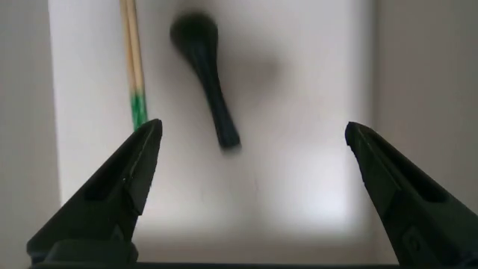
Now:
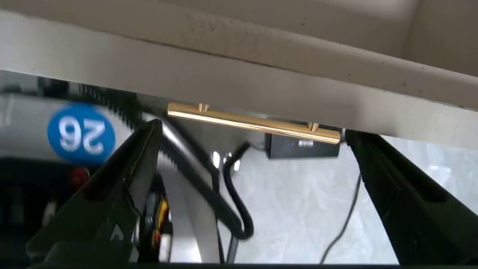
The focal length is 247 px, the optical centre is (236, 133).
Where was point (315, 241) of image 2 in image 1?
out of view
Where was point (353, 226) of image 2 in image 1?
out of view
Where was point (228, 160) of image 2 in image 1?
out of view
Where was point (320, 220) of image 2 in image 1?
out of view
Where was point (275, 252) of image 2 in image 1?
out of view
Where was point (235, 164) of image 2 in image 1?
out of view
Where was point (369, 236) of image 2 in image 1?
out of view
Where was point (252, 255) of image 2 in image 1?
out of view
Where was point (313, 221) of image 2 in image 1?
out of view
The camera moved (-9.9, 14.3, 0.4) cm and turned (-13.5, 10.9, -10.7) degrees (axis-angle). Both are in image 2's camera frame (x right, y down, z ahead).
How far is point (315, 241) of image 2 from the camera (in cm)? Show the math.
Match in image 1: out of view, so can't triangulate
Depth by eye: about 84.6 cm
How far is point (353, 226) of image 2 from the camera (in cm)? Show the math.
Match in image 1: out of view, so can't triangulate
Depth by eye: about 83.6 cm
